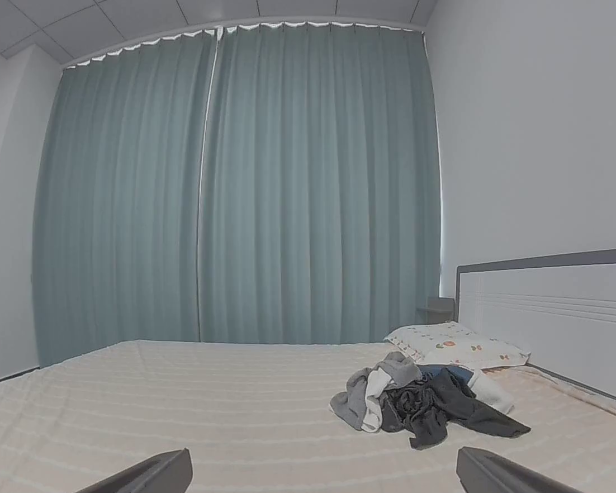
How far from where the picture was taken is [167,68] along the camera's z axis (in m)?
2.186

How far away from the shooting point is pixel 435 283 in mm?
1946

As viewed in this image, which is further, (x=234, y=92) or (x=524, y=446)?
(x=234, y=92)

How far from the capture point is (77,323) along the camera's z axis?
194.0 centimetres

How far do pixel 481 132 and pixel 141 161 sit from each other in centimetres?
228.4

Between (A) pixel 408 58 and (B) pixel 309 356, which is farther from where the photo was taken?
(A) pixel 408 58

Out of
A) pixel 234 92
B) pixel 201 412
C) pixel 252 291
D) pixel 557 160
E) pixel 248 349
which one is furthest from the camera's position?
pixel 234 92

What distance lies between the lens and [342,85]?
6.989 feet

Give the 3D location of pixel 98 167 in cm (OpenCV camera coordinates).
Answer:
(-167.0, -70.3, 208.4)

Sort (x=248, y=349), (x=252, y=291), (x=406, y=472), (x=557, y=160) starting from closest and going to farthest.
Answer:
1. (x=406, y=472)
2. (x=557, y=160)
3. (x=248, y=349)
4. (x=252, y=291)

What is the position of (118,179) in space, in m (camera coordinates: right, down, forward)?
(-1.454, -0.577, 2.066)

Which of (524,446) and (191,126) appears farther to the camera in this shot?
(191,126)

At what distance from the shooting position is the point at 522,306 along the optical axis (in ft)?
3.279

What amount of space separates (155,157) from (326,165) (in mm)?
1272

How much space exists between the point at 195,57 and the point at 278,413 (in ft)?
8.729

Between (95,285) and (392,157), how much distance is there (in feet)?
7.935

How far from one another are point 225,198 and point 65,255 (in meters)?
1.453

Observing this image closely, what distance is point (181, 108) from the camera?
83.66 inches

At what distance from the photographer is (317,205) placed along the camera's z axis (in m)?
2.007

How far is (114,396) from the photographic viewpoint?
69.9 centimetres

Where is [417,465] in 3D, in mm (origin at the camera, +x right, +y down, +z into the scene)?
(201, 390, 408)

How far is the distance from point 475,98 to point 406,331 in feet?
4.587

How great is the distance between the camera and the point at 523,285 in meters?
1.015
